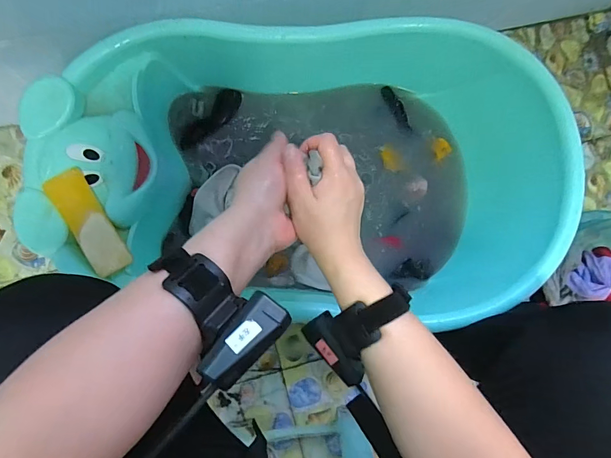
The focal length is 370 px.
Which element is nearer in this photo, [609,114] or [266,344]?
[266,344]

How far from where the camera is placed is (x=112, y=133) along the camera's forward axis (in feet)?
1.71

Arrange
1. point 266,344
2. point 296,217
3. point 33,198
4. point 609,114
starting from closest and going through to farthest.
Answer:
point 266,344 → point 296,217 → point 33,198 → point 609,114

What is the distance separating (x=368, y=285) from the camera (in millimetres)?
311

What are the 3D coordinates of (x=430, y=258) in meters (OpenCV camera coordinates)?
(0.229, 0.054, 0.674)

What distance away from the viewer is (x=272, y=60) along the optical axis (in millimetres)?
681

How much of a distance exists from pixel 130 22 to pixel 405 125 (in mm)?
500

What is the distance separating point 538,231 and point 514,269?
0.07 meters

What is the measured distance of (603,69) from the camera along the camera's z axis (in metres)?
0.83

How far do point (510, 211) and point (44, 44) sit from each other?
767 millimetres

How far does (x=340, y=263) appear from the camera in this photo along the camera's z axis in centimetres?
31.5

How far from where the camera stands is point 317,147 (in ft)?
1.08

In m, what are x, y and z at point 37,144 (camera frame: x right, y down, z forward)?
(-0.376, -0.118, 0.514)

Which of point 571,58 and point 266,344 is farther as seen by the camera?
point 571,58

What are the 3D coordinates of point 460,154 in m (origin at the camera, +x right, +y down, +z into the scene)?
(0.289, -0.140, 0.686)

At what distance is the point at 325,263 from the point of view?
32.2cm

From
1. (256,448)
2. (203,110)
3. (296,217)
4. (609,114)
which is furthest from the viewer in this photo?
(609,114)

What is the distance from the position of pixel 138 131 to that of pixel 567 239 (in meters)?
0.63

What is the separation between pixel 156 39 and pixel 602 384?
68.6 centimetres

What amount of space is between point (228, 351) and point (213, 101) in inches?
21.43

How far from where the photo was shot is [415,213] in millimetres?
684

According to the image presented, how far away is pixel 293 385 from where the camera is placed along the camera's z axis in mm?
716

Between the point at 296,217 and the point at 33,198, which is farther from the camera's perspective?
the point at 33,198
